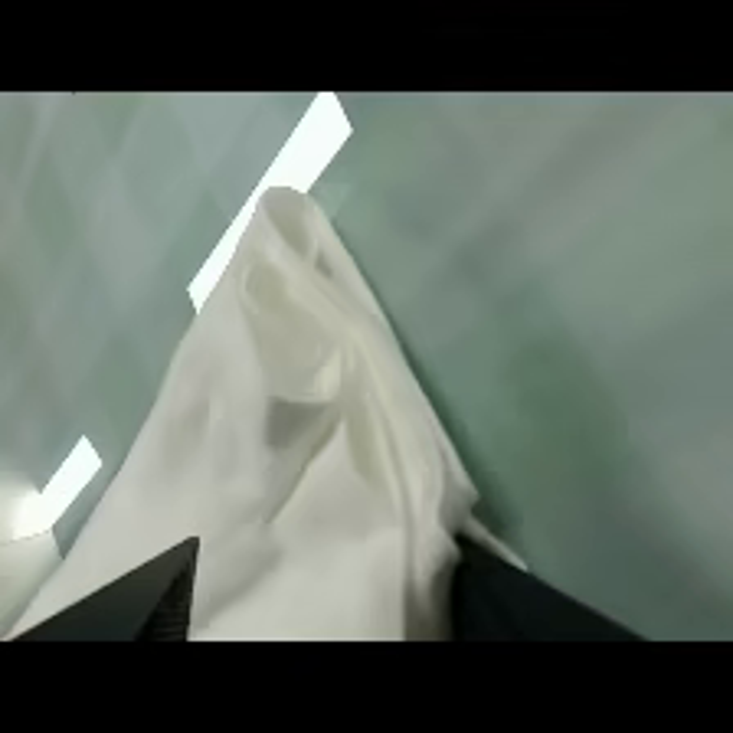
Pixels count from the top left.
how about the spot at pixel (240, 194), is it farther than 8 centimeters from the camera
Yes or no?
yes
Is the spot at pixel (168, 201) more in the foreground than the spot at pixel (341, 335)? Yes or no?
no
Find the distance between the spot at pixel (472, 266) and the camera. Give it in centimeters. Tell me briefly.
I'd say 15.0 centimeters.
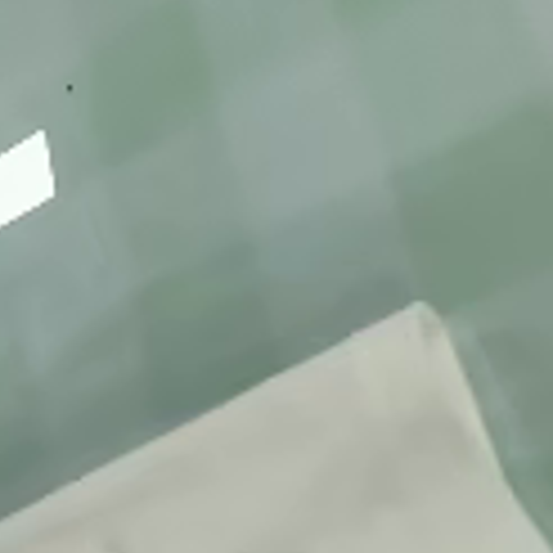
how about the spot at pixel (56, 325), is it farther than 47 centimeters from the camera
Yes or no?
no
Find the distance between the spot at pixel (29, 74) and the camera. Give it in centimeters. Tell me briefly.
I'd say 32.7 centimeters.
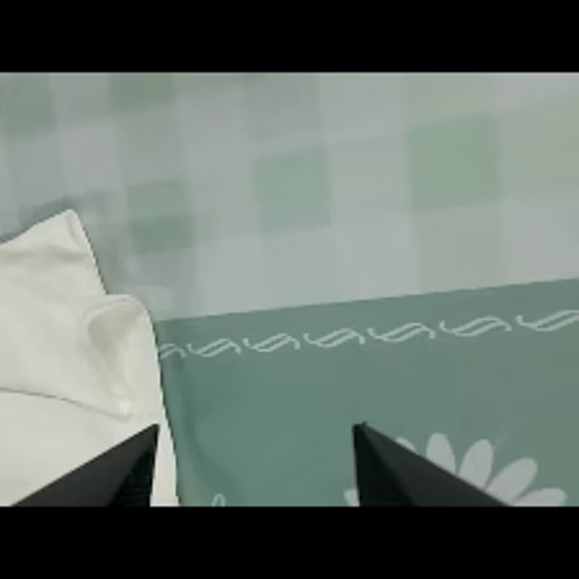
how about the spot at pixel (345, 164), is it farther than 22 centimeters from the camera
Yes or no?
yes
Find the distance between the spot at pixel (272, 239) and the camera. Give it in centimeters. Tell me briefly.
I'd say 32.2 centimeters.
